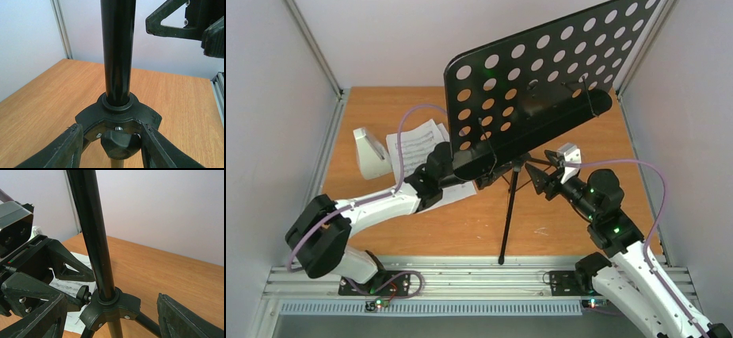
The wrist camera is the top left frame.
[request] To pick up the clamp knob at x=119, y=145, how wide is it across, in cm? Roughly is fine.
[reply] 3cm
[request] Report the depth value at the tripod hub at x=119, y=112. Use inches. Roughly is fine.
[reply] 4in
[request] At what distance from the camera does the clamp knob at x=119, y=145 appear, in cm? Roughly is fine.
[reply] 9cm
